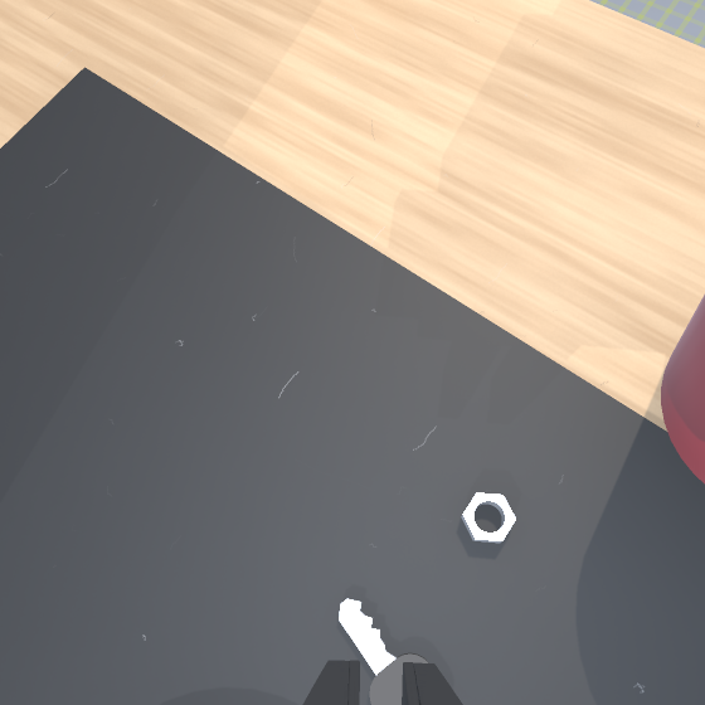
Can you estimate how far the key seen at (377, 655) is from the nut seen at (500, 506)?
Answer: 5.2 centimeters
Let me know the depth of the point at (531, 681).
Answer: 17.5 centimeters
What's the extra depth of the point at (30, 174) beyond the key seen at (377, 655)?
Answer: 7.0 centimeters
